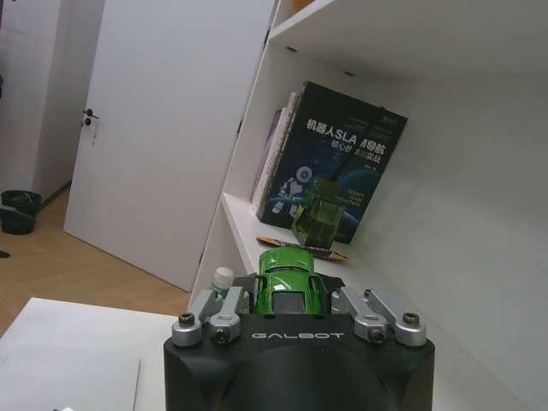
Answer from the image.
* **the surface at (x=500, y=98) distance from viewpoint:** 42cm
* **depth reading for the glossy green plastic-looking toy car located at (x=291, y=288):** 19cm
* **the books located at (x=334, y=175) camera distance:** 56cm
